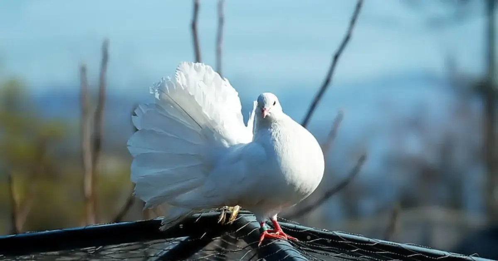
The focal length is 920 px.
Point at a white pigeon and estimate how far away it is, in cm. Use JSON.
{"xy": [220, 151], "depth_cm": 134.8}
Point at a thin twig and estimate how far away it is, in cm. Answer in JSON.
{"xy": [97, 129], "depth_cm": 166.2}
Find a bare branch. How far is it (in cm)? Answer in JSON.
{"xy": [85, 145], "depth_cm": 173.5}
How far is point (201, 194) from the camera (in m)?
1.30
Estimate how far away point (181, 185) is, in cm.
132.8
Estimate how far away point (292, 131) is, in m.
1.34
